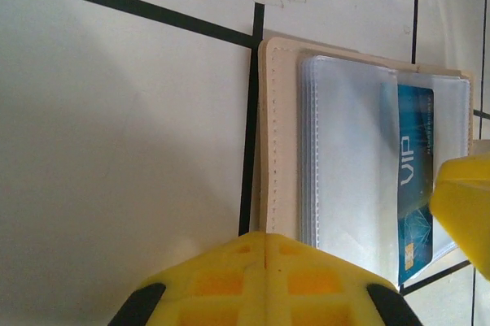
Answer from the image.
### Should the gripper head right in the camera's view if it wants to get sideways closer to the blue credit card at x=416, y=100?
yes

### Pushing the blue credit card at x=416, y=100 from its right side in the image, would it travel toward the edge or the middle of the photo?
the middle

